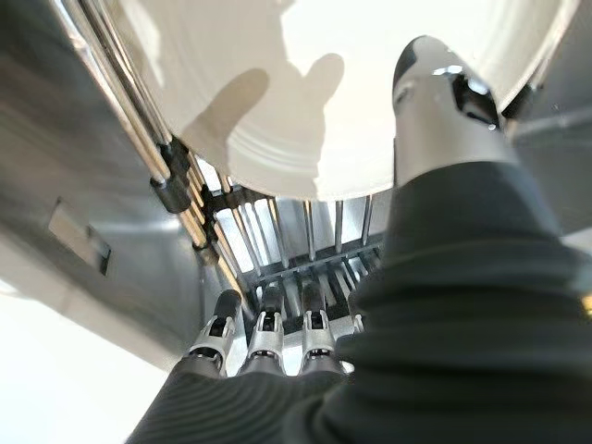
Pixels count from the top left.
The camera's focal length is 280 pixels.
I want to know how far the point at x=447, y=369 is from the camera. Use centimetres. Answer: 4.3
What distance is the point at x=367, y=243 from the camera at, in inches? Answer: 11.9
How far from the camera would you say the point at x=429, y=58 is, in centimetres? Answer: 7.3
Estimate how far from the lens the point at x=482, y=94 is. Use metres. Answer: 0.064
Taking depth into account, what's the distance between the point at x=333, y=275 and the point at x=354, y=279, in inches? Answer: 0.9
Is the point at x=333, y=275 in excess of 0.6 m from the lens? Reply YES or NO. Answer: NO
